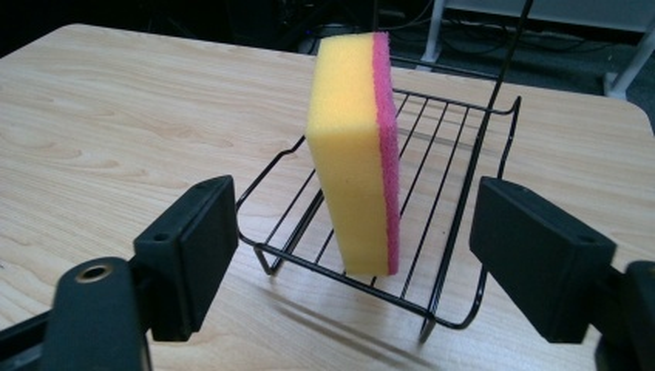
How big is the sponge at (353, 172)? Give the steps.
Physical size ≈ 11.9 cm
Endpoints: (344, 36), (361, 272)
Size in the image = sqrt((361 - 344)^2 + (272 - 36)^2) = 237 px
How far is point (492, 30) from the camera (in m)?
1.719
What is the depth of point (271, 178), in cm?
29.4
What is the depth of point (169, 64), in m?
0.441
